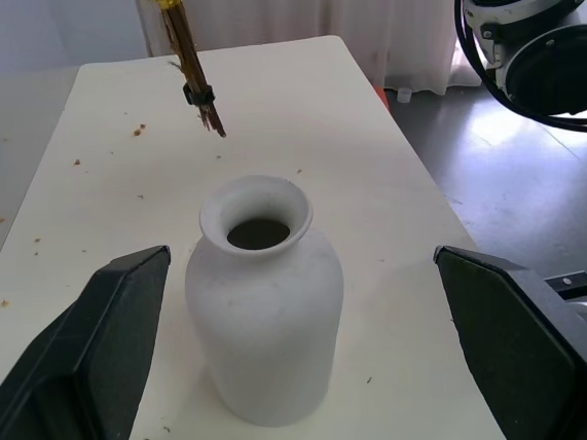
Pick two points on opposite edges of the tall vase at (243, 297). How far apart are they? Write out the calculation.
Real span ≈ 7.1 cm
Opposite edges: (185, 288), (340, 312)
Span in the image = sqrt((340 - 185)^2 + (312 - 288)^2) = 157 px
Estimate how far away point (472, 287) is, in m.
0.087
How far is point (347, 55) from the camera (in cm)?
56.0
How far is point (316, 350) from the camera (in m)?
0.188
